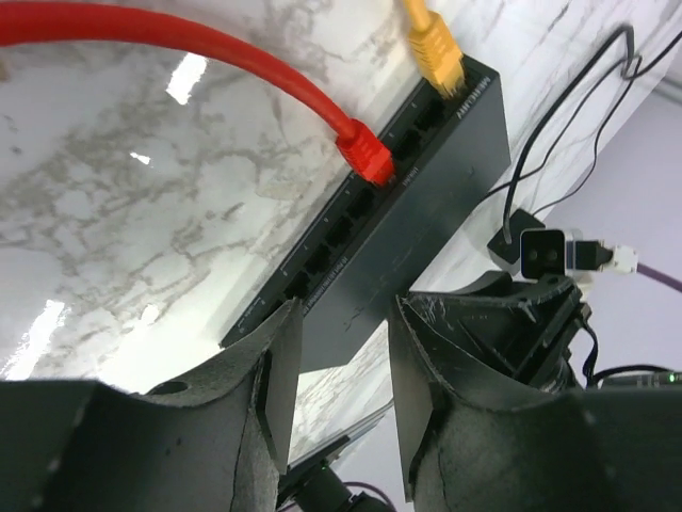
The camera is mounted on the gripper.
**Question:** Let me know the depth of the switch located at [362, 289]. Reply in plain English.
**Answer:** About 20.3 centimeters from the camera.

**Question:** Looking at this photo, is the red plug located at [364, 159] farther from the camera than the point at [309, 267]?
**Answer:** No

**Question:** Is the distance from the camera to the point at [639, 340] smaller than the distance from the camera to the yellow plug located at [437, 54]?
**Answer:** No

